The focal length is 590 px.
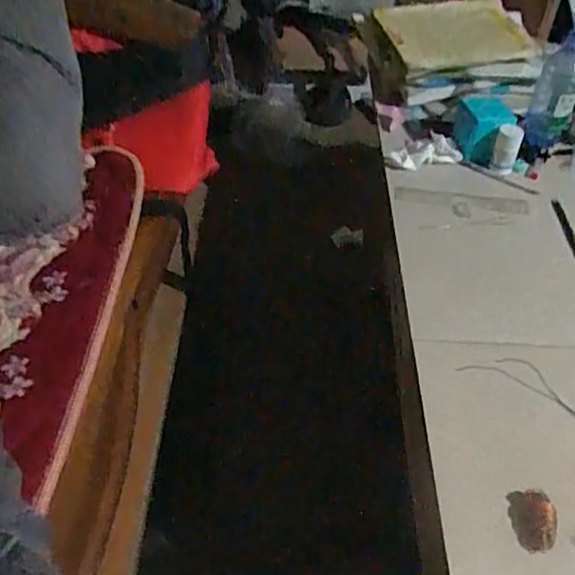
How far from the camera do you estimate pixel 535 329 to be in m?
0.699

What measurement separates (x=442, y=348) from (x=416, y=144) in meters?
0.404

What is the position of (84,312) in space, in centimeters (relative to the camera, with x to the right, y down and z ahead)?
(-27.8, 4.4, 85.2)

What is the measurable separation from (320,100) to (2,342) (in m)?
1.392

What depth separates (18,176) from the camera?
39.09 inches

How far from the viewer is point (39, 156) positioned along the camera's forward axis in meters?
1.009

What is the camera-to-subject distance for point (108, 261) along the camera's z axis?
3.005 ft

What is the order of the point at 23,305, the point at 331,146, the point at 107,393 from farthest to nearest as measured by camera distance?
the point at 331,146, the point at 23,305, the point at 107,393

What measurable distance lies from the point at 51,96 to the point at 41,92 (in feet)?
0.046

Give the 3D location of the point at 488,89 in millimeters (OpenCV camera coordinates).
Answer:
(358, -333, 1090)

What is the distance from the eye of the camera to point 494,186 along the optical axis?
0.913 meters

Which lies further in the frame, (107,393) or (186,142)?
(186,142)

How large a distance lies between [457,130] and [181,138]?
1.543 ft

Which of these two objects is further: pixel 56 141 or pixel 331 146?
pixel 331 146

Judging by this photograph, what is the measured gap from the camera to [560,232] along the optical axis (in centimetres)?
84.5

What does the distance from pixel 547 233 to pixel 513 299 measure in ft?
0.536

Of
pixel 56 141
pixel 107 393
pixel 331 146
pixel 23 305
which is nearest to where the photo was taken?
pixel 107 393

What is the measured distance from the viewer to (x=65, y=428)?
0.731 meters

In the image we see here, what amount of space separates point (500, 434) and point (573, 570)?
5.97 inches

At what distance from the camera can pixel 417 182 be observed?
35.86 inches

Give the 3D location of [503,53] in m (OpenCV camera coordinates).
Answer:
(0.378, -0.387, 1.078)

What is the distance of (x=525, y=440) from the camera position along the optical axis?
571 mm
